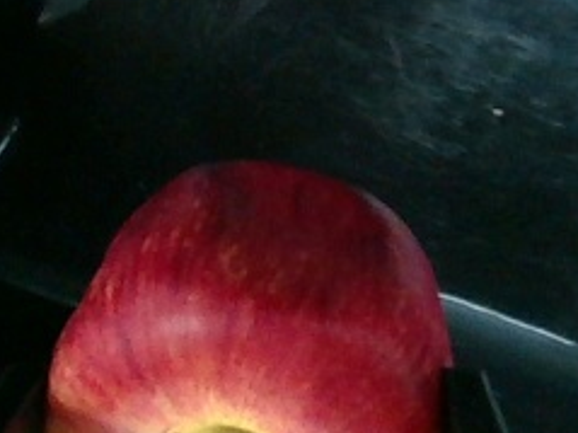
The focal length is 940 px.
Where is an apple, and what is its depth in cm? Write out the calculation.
Location: (255, 349)
Edge pixels: (49, 378), (439, 409)
Size in pixels = sqrt((439 - 49)^2 + (409 - 378)^2) = 391 px
True size: about 5.8 cm
Depth = focal length * true size / size in pixels = 940 * 5.8 / 391 = 13.9 cm
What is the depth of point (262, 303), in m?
0.132
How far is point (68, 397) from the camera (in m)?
0.138
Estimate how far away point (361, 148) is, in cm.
23.1
